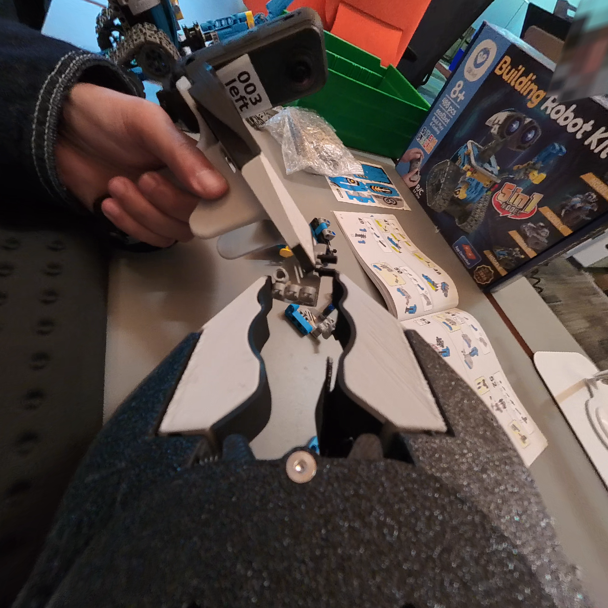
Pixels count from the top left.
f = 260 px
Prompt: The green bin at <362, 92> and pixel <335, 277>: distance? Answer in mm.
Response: 445

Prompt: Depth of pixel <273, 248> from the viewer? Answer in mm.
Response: 289

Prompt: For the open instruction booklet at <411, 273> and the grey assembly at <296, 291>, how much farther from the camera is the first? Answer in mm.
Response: 208

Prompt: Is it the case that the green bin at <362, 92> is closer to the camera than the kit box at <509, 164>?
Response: Nope.

